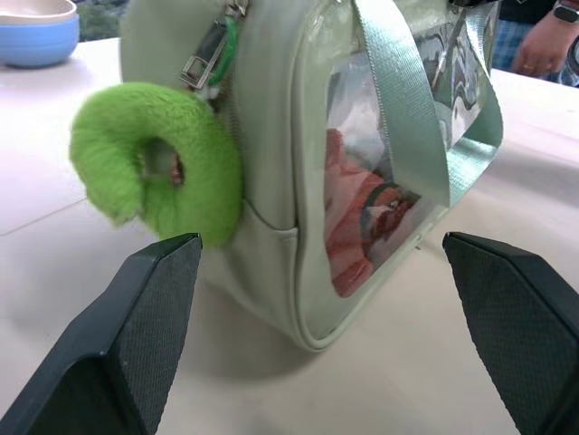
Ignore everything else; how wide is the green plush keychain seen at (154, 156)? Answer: 0.057 m
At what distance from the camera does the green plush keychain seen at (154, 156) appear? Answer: 0.124 m
